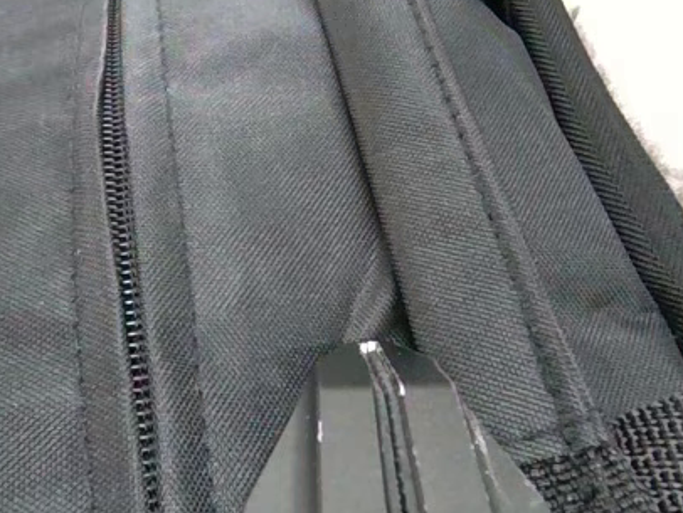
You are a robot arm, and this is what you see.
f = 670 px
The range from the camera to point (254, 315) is 105 mm.
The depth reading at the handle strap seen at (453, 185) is 107 mm.
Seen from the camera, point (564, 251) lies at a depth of 109 mm.
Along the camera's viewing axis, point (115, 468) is 91 mm out.
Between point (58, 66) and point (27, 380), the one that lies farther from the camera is point (58, 66).
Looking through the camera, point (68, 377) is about 102 mm away.
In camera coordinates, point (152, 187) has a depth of 118 mm.
